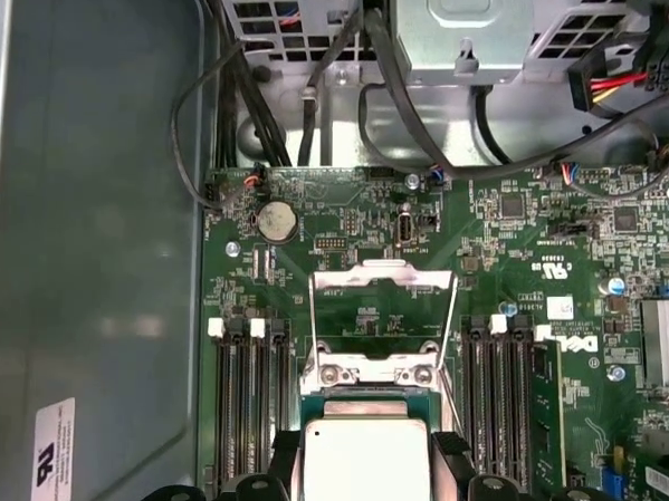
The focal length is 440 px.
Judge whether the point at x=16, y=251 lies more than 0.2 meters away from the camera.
No
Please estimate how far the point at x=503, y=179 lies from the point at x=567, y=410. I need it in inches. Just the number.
4.8
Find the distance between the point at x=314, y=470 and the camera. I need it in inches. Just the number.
5.7
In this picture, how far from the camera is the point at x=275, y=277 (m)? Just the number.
0.230
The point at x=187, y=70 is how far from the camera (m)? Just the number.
0.217
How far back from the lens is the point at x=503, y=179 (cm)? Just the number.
23.4
